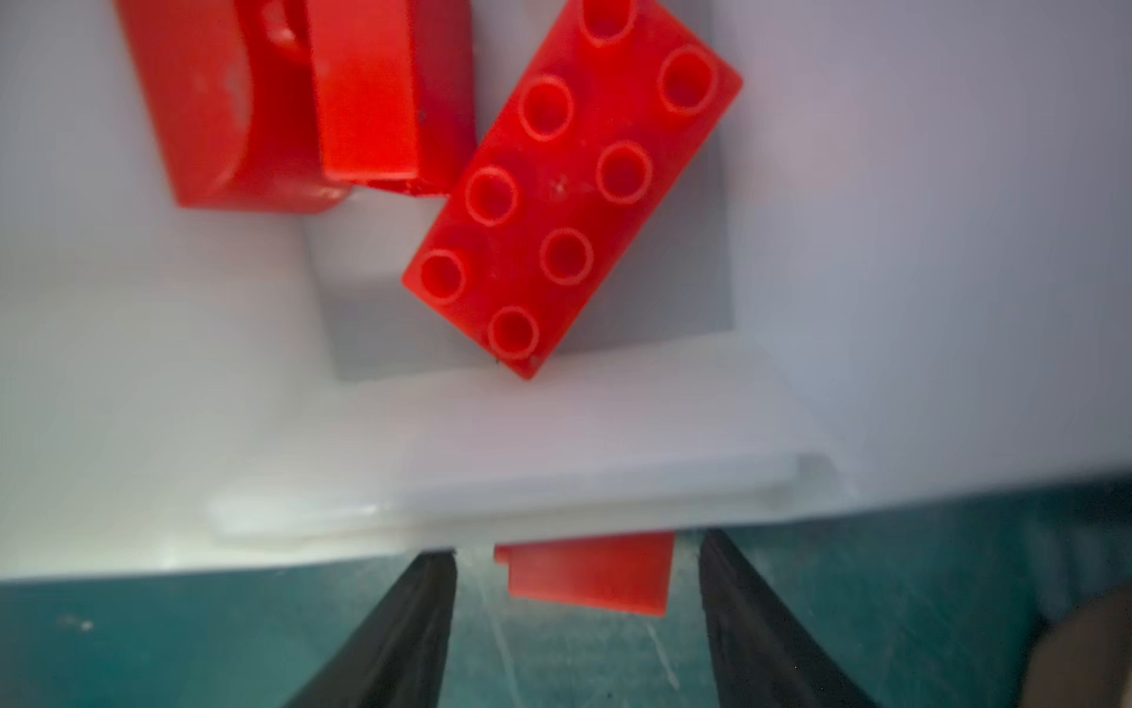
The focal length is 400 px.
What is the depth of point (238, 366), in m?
0.07
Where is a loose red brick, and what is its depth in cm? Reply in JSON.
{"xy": [591, 573], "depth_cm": 9.7}
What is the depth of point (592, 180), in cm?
7.1
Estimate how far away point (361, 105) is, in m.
0.06
